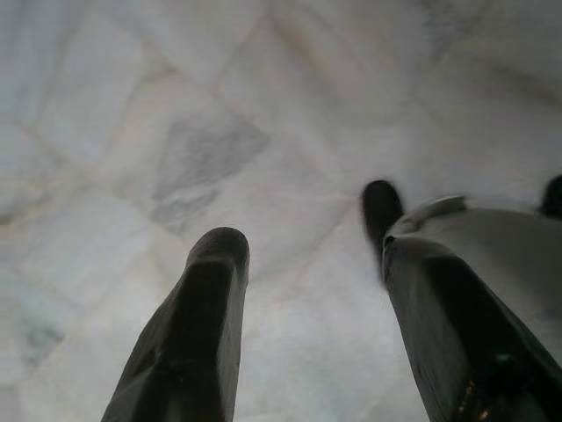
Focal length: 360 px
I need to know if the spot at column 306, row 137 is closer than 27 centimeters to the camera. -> no
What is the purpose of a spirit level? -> A spirit level is used to check whether a surface is perfectly horizontal or vertical.
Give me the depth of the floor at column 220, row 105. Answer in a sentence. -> That's 61.5 centimeters.
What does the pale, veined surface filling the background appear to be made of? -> Marble or similar stone
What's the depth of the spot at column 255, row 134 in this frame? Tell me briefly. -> Roughly 61.5 centimeters from the viewpoint.
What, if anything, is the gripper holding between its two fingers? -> The gripper is not holding anything between its fingers.
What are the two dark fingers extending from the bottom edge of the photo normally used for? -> Grasping objects
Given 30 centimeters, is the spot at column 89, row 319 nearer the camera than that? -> no
